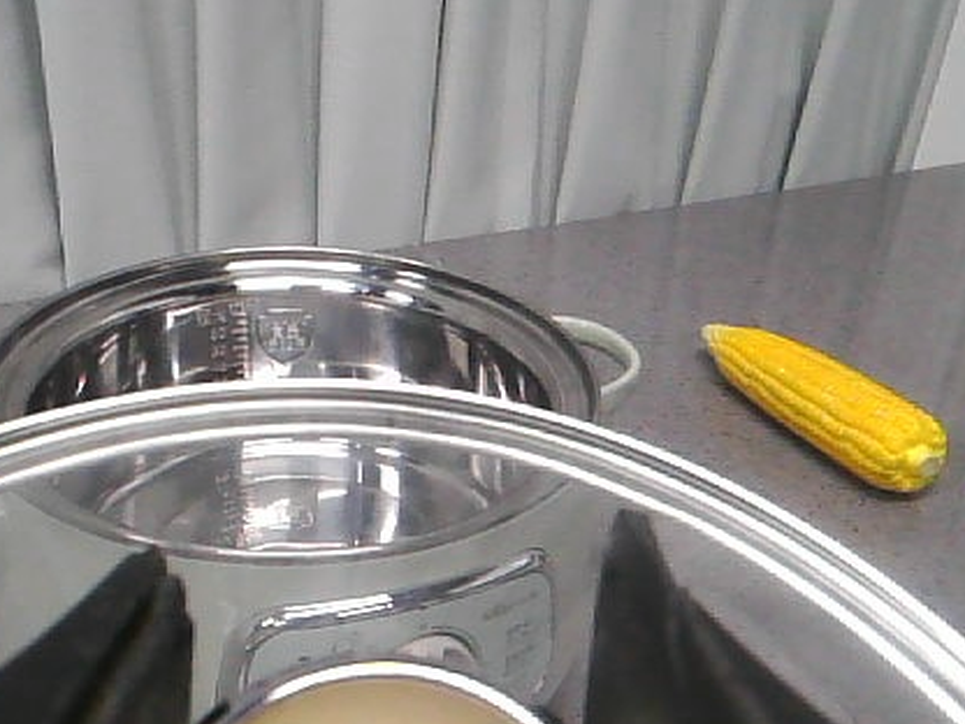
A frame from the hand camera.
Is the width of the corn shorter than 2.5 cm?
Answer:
No.
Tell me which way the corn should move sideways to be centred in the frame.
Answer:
Left.
